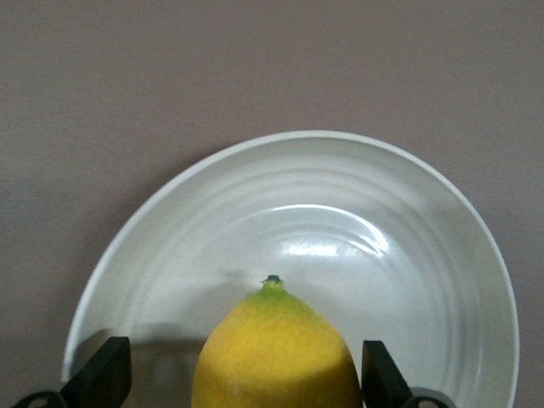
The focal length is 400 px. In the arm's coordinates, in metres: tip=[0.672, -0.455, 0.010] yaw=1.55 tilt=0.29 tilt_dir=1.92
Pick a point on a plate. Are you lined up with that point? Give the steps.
Plate: pixel (390, 266)
Spot straight below the gripper: (246, 359)
Gap right in the image ≈ 0.068 m
Gap up in the image ≈ 0.034 m
Image right, in the arm's axes = (cos(yaw), sin(yaw)) = (cos(1.55), sin(1.55)) = (0.021, 1.000)
Image up, in the arm's axes = (-sin(yaw), cos(yaw)) = (-1.000, 0.021)
Move = gap right × image right + gap up × image up = 0.068 × (0.021, 1.000) + 0.034 × (-1.000, 0.021) = (-0.033, 0.069) m
Goal = tip + move = (0.672, -0.455) + (-0.033, 0.069) = (0.639, -0.386) m
Length of the move = √((-0.033)² + 0.069²) = 0.076 m
Lined up (within 0.02 m)? 0.076 ≥ 0.02, so no
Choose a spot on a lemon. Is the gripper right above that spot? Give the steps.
Lemon: pixel (277, 379)
Spot straight below the gripper: (246, 359)
Gap right in the image ≈ 0.001 m
Gap up in the image ≈ 0.008 m, after correcting for the viewing angle (in raw pixels, the point is below the landing spot)
Image right, in the arm's axes = (cos(yaw), sin(yaw)) = (cos(1.55), sin(1.55)) = (0.021, 1.000)
Image up, in the arm's axes = (-sin(yaw), cos(yaw)) = (-1.000, 0.021)
Move = gap right × image right + gap up × image up = 0.001 × (0.021, 1.000) + 0.008 × (-1.000, 0.021) = (-0.008, 0.001) m
Goal = tip + move = (0.672, -0.455) + (-0.008, 0.001) = (0.664, -0.454) m
Length of the move = √((-0.008)² + 0.001²) = 0.008 m
Lined up (within 0.02 m)? 0.008 < 0.02, so yes
